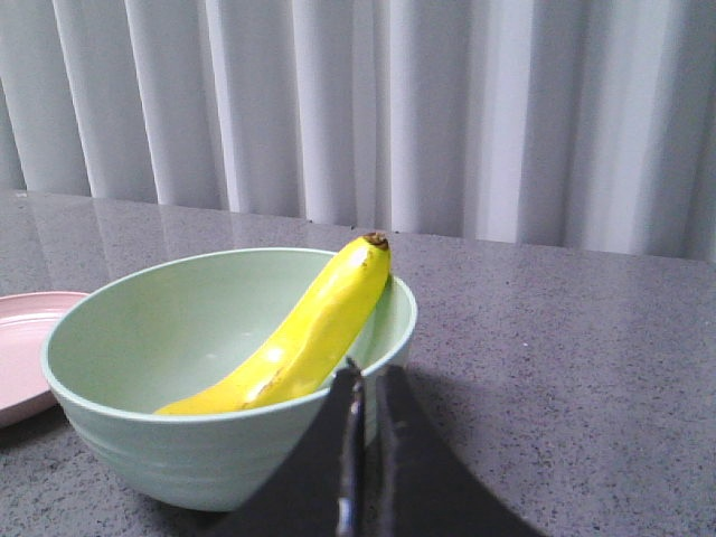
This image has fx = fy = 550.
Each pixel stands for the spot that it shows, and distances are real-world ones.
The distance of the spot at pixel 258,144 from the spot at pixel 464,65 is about 0.311 m.
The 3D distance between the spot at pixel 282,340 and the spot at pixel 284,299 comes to 0.075 m.
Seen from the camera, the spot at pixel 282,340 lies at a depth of 0.320 m.
